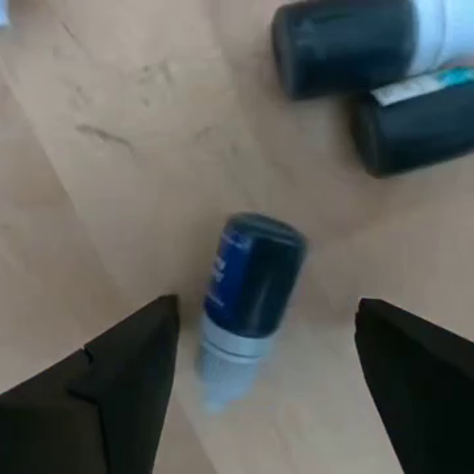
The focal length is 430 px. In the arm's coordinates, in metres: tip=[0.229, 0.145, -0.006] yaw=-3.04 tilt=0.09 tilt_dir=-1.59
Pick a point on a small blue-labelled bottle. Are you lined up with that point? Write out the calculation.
Small blue-labelled bottle: pixel (248, 282)
Going straight down, the gripper lands at: (264, 311)
Offset right in the picture ≈ -0.005 m
Offset up in the picture ≈ 0.013 m
Picture right, in the arm's axes = (cos(yaw), sin(yaw)) = (cos(-3.04), sin(-3.04)) = (-0.995, -0.101)
Picture up, in the arm's axes = (-sin(yaw), cos(yaw)) = (0.101, -0.995)
Move = offset right × picture right + offset up × picture up = -0.005 × (-0.995, -0.101) + 0.013 × (0.101, -0.995) = (0.006, -0.012) m
New position = tip + move = (0.229, 0.145) + (0.006, -0.012) = (0.235, 0.133) m
Length of the move = √(0.006² + (-0.012)²) = 0.013 m
Lined up (within 0.02 m)? 0.013 < 0.02, so yes
